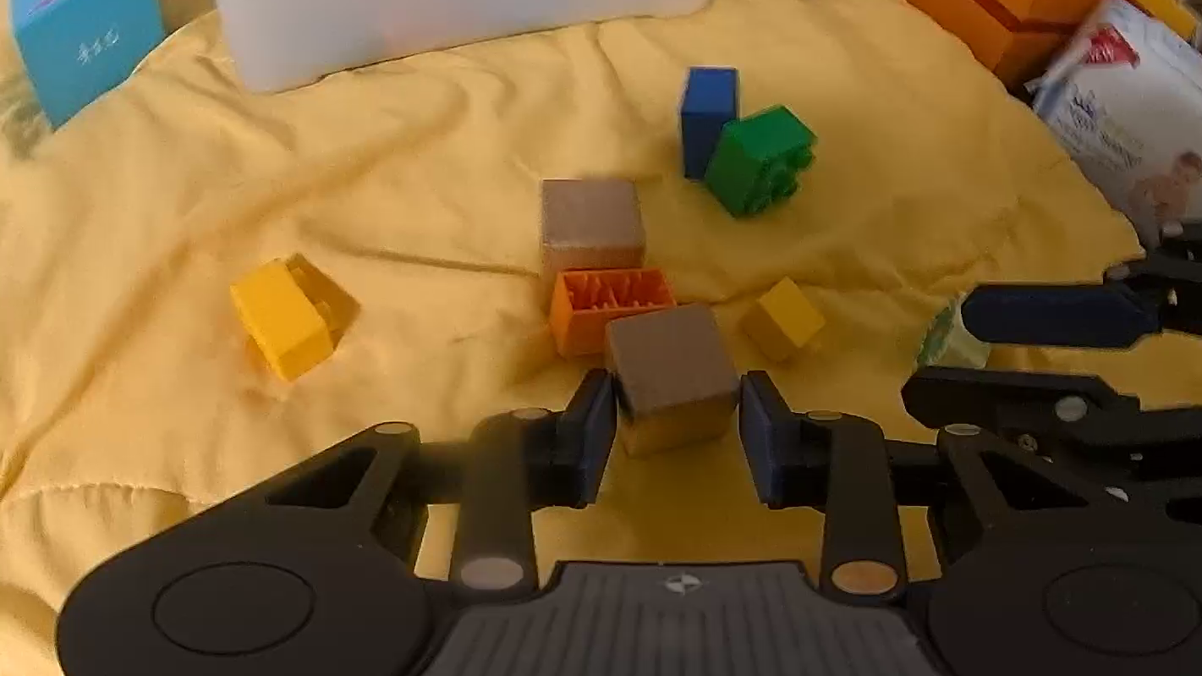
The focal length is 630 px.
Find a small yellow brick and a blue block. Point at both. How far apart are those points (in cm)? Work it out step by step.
Small yellow brick: at (783, 319), depth ≈ 18.1 cm
Blue block: at (709, 131), depth ≈ 22.1 cm
Offset across the image ≈ 6.5 cm
Depth offset = 22.1 - 18.1 = 4.0 cm
Total distance = √(offset across the image² + depth offset²) = √(6.5² + 4.0²) = 7.6 cm
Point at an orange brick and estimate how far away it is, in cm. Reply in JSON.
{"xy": [611, 309], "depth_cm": 16.4}
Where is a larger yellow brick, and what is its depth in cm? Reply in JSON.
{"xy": [293, 317], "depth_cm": 15.2}
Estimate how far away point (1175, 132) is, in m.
0.239
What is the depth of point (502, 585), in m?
0.058
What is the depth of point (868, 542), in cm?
6.6
